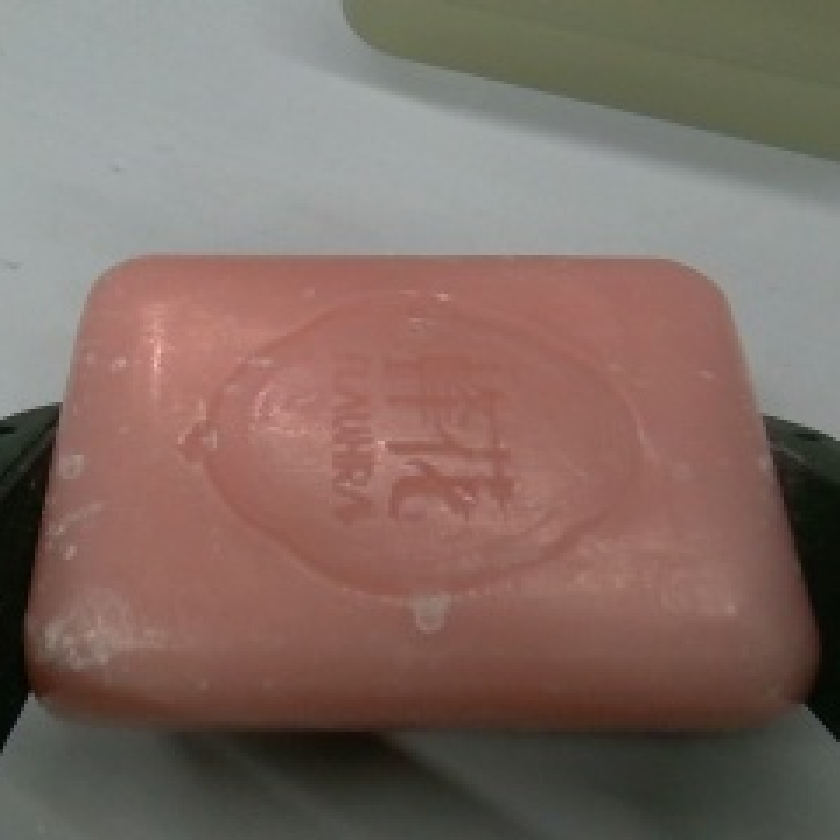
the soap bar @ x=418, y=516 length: 2.8 inches
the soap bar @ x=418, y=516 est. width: 1.9 inches
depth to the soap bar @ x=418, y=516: 2.8 inches
